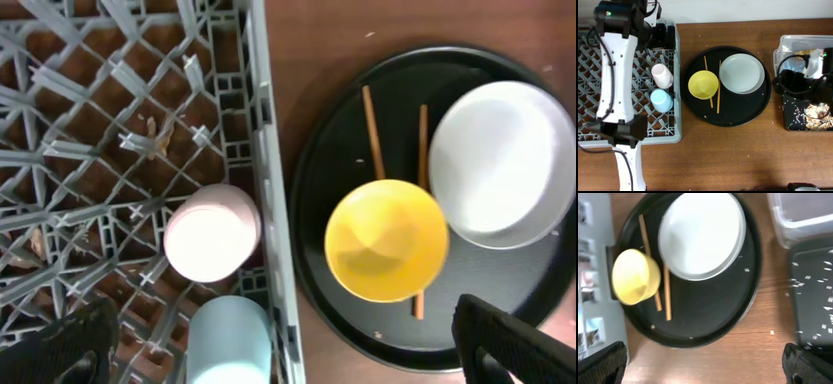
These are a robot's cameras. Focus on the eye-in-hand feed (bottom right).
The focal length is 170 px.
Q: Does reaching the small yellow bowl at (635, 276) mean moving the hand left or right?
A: left
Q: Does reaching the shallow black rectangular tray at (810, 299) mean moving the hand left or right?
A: right
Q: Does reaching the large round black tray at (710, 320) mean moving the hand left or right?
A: right
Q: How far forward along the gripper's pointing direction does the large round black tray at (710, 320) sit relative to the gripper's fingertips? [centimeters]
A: 22.2
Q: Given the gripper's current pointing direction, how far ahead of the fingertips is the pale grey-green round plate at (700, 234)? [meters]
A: 0.303
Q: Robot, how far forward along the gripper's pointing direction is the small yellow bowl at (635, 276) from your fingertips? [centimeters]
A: 32.6
